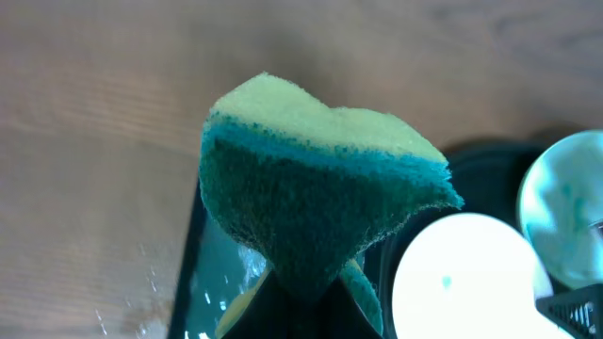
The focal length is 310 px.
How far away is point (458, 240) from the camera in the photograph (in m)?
0.346

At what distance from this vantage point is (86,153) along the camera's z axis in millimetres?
333

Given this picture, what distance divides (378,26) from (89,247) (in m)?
0.439

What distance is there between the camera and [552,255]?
35.5 centimetres

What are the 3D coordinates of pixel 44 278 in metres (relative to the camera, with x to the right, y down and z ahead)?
(-0.256, 0.106, 0.298)

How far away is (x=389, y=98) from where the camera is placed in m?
0.395

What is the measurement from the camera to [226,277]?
0.316 meters

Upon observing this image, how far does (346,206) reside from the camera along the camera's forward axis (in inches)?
2.59

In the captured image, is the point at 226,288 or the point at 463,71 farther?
the point at 463,71

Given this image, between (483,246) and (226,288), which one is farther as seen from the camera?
(483,246)

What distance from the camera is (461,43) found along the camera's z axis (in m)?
0.431

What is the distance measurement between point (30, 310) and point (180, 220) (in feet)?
0.512

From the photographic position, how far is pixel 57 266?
30.2 cm

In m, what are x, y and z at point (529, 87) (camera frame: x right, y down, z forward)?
(0.317, -0.118, 0.427)

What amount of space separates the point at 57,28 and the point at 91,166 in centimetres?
18.3

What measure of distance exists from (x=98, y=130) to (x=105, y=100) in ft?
0.123

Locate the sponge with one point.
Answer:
(320, 188)

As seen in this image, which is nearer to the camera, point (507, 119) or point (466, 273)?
point (466, 273)
